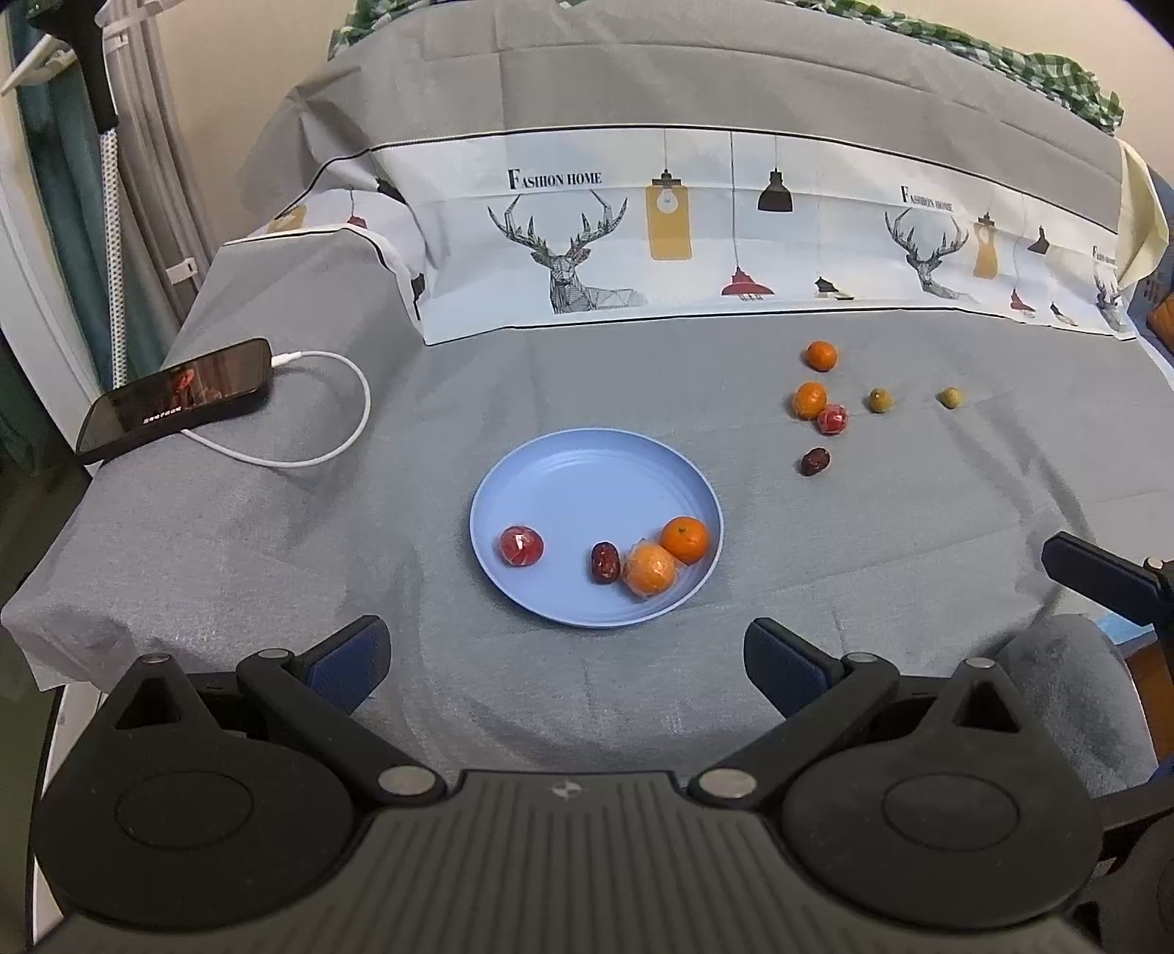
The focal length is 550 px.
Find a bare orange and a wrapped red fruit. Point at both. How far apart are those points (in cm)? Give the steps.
Bare orange: pixel (684, 540), depth ≈ 40.3 cm
Wrapped red fruit: pixel (522, 545), depth ≈ 40.4 cm
Difference in the image plane ≈ 12.2 cm
Depth difference = 40.4 - 40.3 = 0.1 cm
Straight-line distance = sqrt(difference in the image plane^2 + depth difference^2) = sqrt(12.2^2 + 0.1^2) = 12.2 cm
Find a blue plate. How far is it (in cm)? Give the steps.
Position in the image: (596, 470)
Opposite edges: (470, 540), (722, 517)
Span in pixels = sqrt((722 - 470)^2 + (540 - 517)^2) = 253 px
True span ≈ 20.1 cm
Distance from the camera = focal length * true span / span in pixels = 550 * 20.1 / 253 = 43.7 cm
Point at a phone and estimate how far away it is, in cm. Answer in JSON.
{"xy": [180, 397], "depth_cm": 30.5}
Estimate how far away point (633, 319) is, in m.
0.663
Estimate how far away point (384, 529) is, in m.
0.410
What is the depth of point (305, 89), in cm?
54.0
